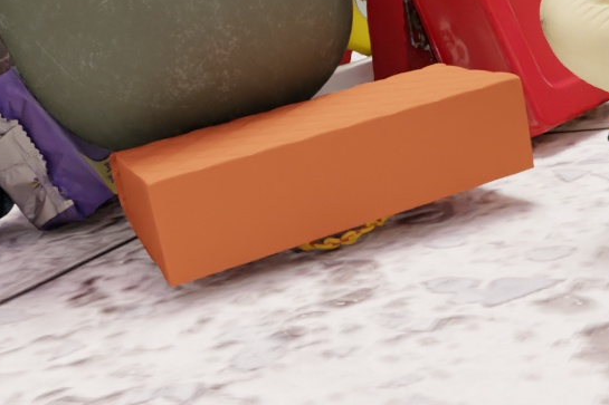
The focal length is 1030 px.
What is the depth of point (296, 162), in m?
0.453
